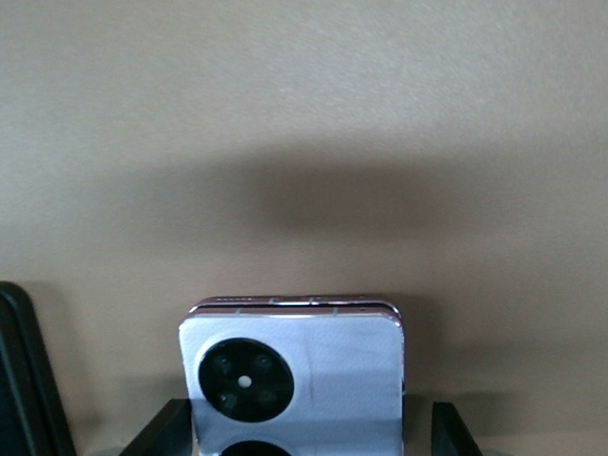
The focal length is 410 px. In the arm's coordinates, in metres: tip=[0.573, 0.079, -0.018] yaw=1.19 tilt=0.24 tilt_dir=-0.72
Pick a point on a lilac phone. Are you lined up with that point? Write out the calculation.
Lilac phone: at (299, 394)
Spot straight below the gripper: (313, 410)
Offset right in the picture ≈ -0.001 m
Offset up in the picture ≈ 0.026 m
Picture right, in the arm's axes = (cos(yaw), sin(yaw)) = (cos(1.19), sin(1.19)) = (0.372, 0.928)
Picture up, in the arm's axes = (-sin(yaw), cos(yaw)) = (-0.928, 0.372)
Move = offset right × picture right + offset up × picture up = -0.001 × (0.372, 0.928) + 0.026 × (-0.928, 0.372) = (-0.025, 0.009) m
Target = tip + move = (0.573, 0.079) + (-0.025, 0.009) = (0.548, 0.088) m
Length of the move = √((-0.025)² + 0.009²) = 0.027 m
Lined up (within 0.02 m)? 0.027 ≥ 0.02, so no
